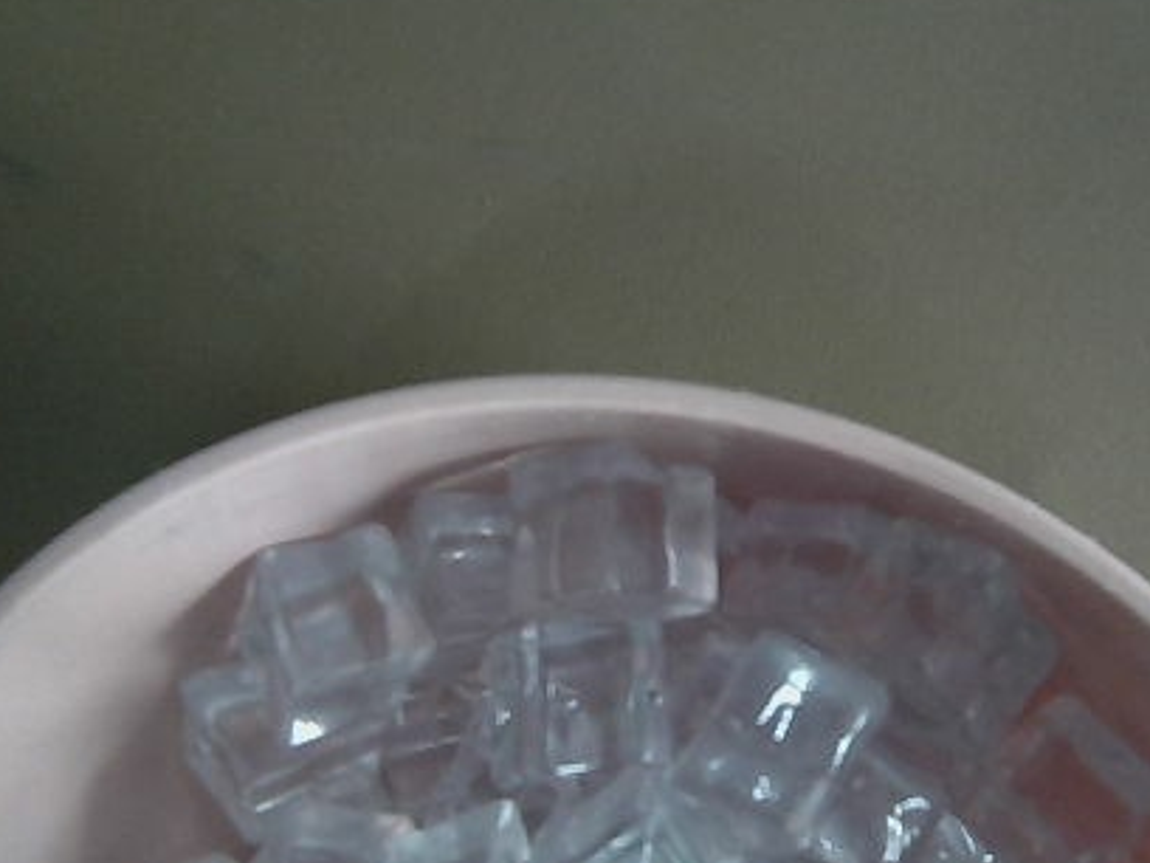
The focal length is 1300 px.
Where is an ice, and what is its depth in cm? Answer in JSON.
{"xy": [618, 528], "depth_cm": 18.2}
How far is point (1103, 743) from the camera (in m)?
0.195
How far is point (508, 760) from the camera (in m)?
0.191
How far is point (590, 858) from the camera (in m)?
0.177
